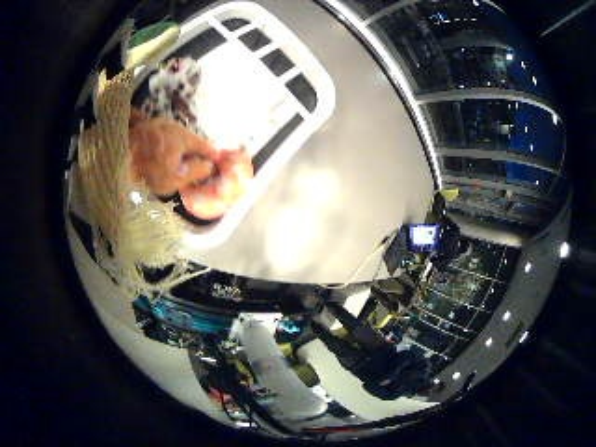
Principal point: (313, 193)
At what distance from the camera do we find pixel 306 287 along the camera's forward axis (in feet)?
4.115

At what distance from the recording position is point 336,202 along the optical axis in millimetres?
450

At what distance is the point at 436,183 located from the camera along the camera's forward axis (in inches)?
103.02

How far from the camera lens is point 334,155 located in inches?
16.46

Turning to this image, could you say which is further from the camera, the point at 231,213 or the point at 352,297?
the point at 352,297

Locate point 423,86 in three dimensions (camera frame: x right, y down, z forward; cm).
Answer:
(168.2, -156.1, 148.2)

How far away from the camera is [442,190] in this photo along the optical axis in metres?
1.794

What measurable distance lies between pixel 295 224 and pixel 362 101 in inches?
18.87

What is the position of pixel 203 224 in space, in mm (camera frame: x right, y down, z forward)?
(-179, 60, 181)

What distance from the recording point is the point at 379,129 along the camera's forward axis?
1.697 ft

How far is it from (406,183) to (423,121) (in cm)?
176.1

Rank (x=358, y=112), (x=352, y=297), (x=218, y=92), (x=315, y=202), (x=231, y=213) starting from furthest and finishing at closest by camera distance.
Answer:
1. (x=352, y=297)
2. (x=358, y=112)
3. (x=315, y=202)
4. (x=218, y=92)
5. (x=231, y=213)

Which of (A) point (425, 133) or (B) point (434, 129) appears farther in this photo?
(B) point (434, 129)

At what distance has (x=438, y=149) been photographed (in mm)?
2084

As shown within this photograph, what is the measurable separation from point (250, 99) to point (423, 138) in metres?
2.502

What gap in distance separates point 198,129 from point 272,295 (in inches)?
54.83

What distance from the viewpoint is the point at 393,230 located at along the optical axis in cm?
72.4

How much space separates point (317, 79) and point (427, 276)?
4.152 meters

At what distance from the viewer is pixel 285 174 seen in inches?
13.68

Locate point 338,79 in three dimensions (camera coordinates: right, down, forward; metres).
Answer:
(0.072, -0.347, 0.376)

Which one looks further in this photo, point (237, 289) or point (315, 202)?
point (237, 289)

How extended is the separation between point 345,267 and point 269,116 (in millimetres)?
603

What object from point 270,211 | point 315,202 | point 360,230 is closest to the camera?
point 270,211
